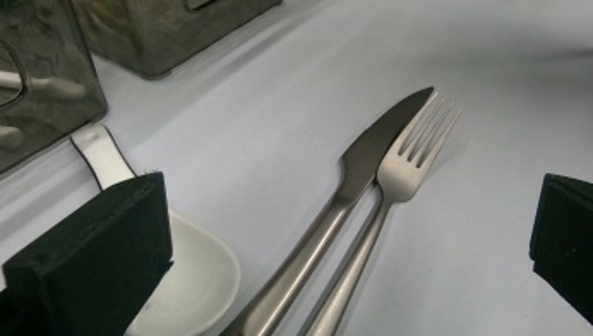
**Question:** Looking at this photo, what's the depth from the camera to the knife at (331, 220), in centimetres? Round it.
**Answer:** roughly 17 centimetres

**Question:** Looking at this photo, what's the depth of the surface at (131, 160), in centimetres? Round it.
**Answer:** roughly 19 centimetres

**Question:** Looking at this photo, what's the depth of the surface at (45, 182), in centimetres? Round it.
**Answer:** roughly 18 centimetres

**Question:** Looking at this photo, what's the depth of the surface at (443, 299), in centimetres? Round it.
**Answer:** roughly 15 centimetres

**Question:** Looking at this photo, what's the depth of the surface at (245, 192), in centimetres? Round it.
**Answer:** roughly 18 centimetres

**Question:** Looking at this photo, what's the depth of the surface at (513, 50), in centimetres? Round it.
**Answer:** roughly 29 centimetres

